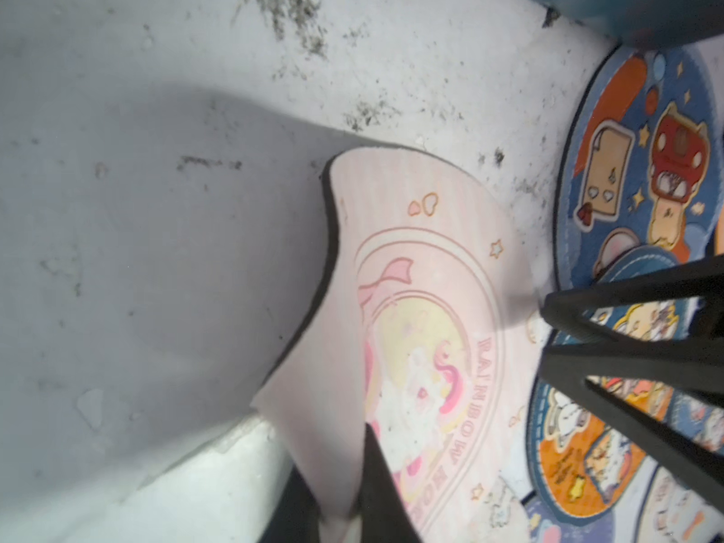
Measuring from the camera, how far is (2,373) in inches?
2.72

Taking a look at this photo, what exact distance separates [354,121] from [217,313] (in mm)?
73

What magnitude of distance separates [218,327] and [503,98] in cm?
13.9

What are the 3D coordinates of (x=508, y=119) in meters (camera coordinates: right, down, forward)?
(0.063, -0.062, 0.134)

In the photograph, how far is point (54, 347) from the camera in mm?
73

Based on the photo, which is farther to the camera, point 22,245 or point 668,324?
point 668,324

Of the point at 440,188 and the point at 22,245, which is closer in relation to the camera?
the point at 22,245

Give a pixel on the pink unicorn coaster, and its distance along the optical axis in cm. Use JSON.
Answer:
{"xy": [424, 301], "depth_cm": 12.7}

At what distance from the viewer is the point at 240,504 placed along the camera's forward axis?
103 millimetres

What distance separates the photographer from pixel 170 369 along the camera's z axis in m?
0.09

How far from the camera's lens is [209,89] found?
0.08 metres

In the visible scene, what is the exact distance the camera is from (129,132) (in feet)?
0.24

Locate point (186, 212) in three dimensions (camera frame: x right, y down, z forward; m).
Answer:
(-0.049, -0.016, 0.082)

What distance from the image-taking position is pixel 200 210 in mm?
84

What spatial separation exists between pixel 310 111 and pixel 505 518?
0.22 m

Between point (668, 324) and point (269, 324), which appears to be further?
point (668, 324)

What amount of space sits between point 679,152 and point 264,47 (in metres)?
0.26

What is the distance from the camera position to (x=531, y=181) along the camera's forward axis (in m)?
0.15
